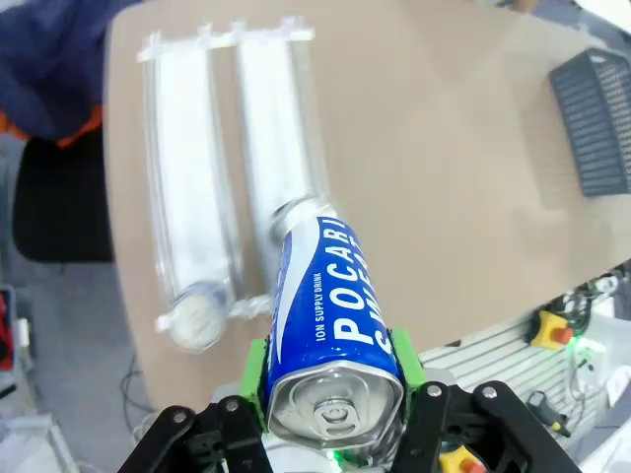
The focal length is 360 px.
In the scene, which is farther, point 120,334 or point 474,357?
point 120,334

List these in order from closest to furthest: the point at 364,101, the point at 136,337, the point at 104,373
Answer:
1. the point at 136,337
2. the point at 364,101
3. the point at 104,373

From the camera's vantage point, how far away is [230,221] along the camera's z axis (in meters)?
0.44

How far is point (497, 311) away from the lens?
1.732 feet

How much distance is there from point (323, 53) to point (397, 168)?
20.1 centimetres

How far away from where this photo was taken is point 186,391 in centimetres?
42.9

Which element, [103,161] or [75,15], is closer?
[75,15]

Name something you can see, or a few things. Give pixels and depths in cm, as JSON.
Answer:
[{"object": "table", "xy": [434, 196], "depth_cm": 50.5}, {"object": "dispenser", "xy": [187, 177], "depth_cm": 42.7}, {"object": "blue can", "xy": [330, 295], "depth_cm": 13.5}]

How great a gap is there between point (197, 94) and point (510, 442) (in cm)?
48.2

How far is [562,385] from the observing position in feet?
2.38

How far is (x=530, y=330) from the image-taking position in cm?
70.1

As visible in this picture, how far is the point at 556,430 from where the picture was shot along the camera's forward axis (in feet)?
2.26

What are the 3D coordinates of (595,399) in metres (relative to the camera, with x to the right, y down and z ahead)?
(0.830, 0.468, 0.754)

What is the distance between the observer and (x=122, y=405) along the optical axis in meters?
1.19

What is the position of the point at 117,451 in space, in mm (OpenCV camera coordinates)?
(-835, 882, 1159)

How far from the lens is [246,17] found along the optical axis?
45.2 cm

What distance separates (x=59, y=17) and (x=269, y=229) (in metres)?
0.65

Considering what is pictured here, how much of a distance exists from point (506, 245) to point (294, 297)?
0.51 metres
